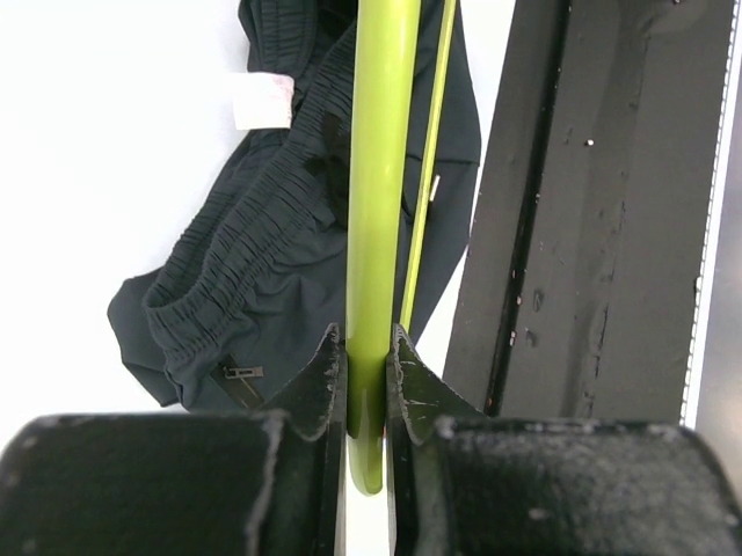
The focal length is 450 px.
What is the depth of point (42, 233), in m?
0.349
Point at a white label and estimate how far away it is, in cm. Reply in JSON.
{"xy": [261, 95], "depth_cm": 28.2}
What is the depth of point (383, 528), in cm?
7.1
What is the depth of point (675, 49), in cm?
33.8
